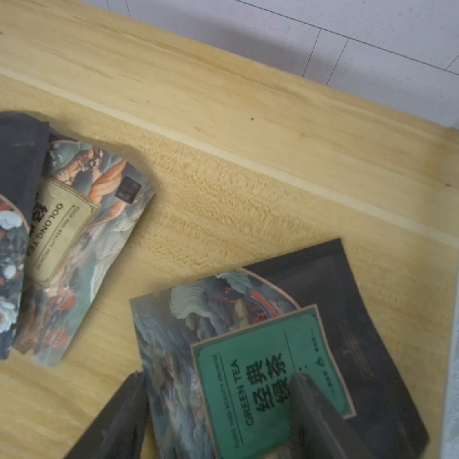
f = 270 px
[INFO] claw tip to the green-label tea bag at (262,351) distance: 0.02 m
